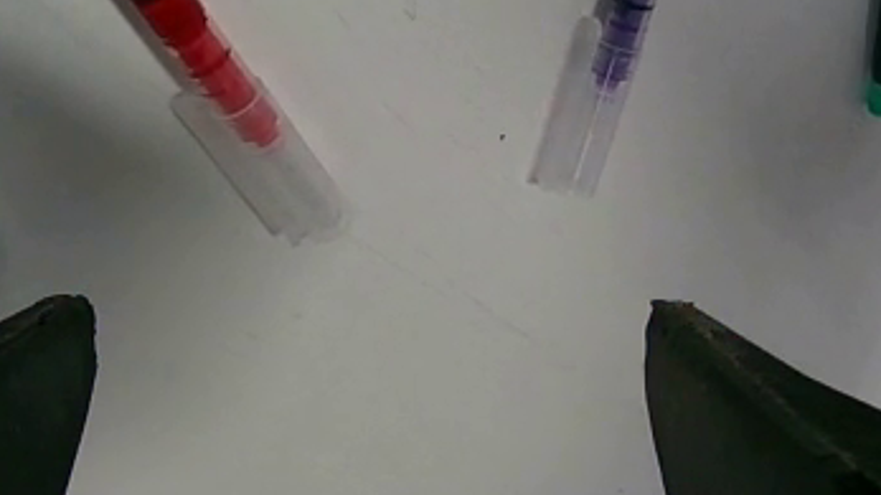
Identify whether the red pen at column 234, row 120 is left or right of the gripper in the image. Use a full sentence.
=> In the photo, the red pen at column 234, row 120 is found to the left of the gripper.
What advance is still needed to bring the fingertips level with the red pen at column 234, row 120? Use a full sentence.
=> The remaining forward travel before the fingers are even with the red pen at column 234, row 120 is 0.048m.
